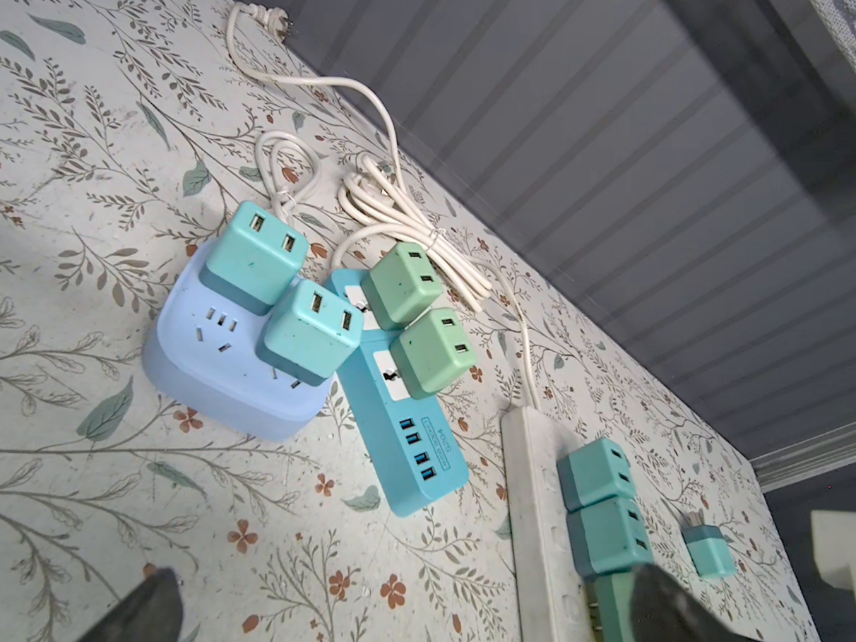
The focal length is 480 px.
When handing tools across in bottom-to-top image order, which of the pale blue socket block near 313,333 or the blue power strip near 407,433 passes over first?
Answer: the blue power strip
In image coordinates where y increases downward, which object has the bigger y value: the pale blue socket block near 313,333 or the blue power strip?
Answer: the blue power strip
